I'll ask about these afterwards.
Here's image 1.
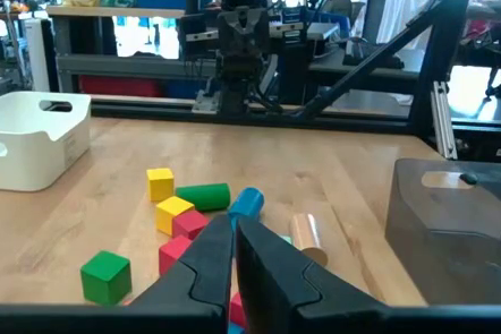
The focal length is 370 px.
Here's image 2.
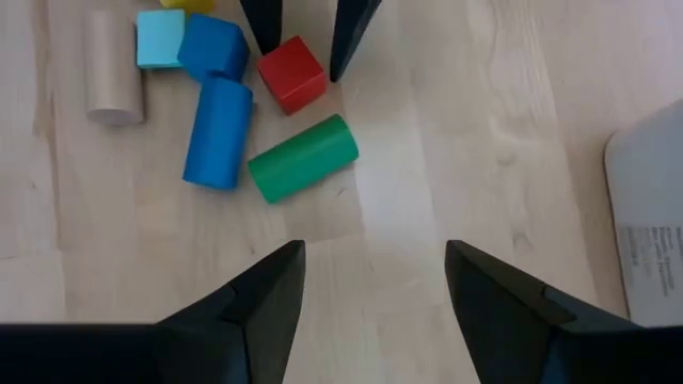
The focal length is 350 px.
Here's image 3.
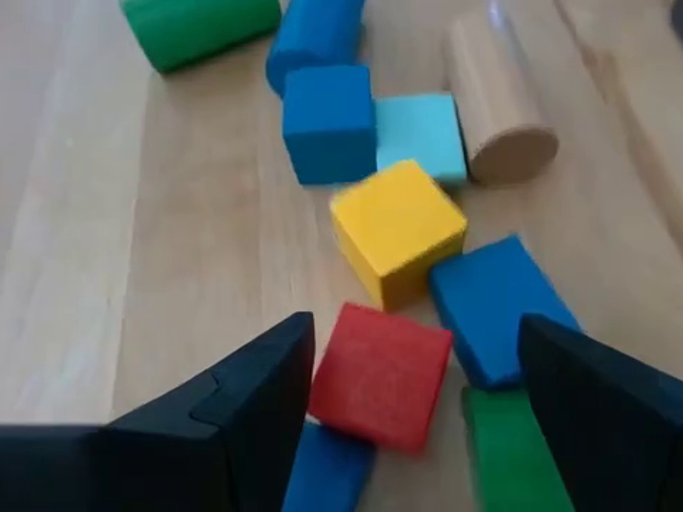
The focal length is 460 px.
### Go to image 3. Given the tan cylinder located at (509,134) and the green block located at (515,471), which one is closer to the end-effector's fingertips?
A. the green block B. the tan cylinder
A. the green block

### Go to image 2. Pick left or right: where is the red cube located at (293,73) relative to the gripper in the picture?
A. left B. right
A. left

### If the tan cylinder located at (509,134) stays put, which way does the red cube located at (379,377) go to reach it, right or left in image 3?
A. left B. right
B. right

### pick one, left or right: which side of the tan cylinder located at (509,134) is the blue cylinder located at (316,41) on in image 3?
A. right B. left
B. left

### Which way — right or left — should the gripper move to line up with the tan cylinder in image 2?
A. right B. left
B. left

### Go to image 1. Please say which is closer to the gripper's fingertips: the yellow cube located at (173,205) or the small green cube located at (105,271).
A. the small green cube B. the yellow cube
A. the small green cube

